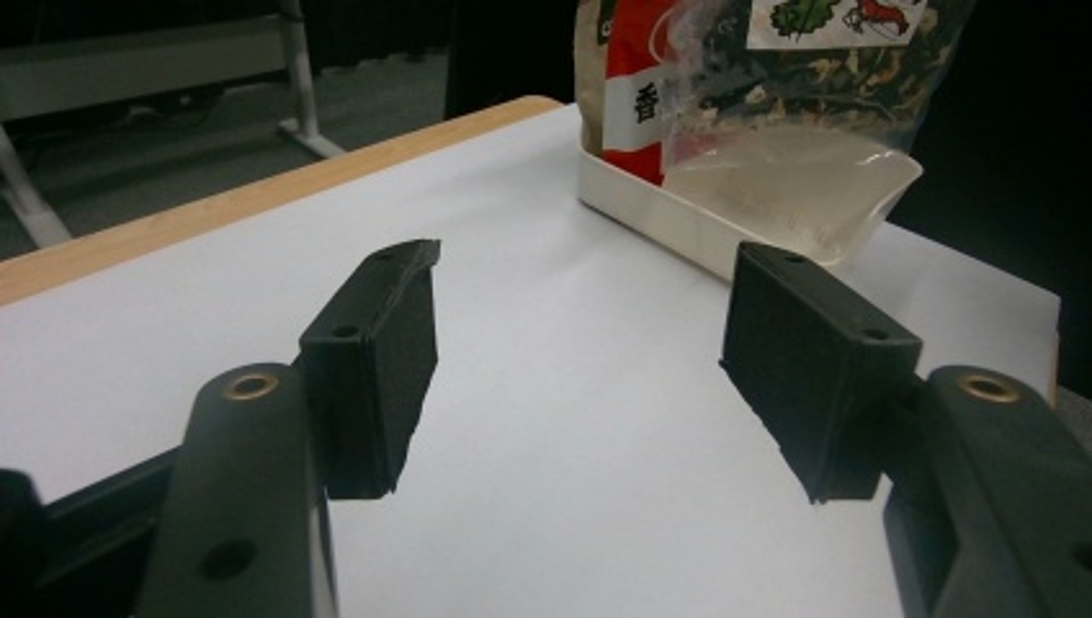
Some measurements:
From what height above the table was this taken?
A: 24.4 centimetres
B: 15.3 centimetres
A
